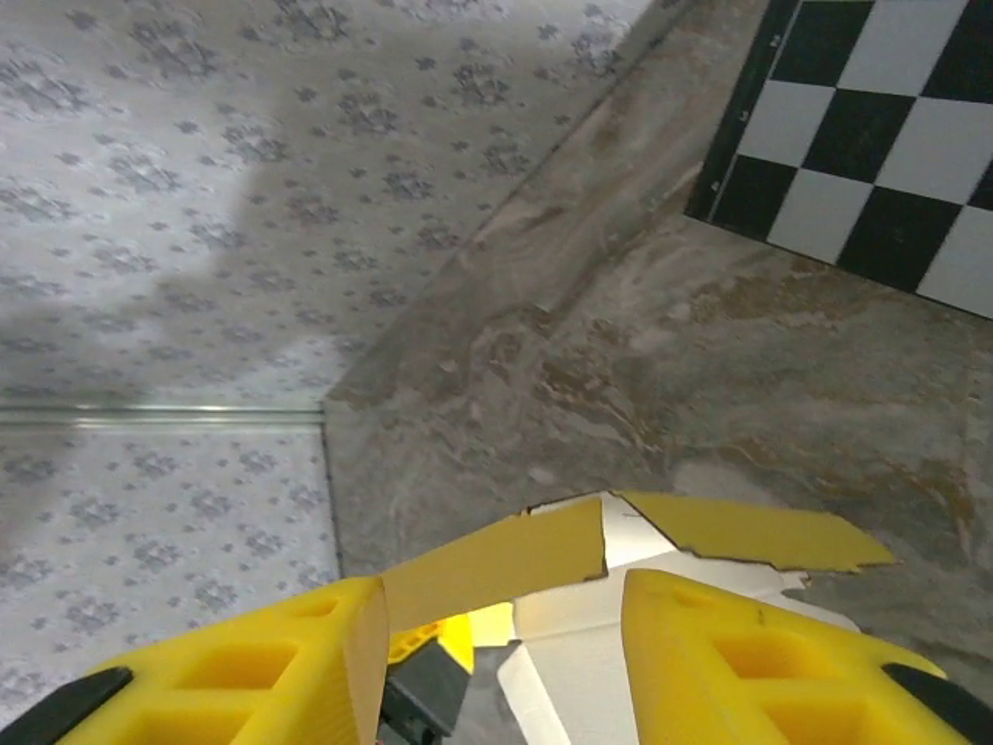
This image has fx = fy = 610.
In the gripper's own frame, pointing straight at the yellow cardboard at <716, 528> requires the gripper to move down.
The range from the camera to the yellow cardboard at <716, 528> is 19.4 cm.
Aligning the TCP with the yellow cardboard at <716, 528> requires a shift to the right.
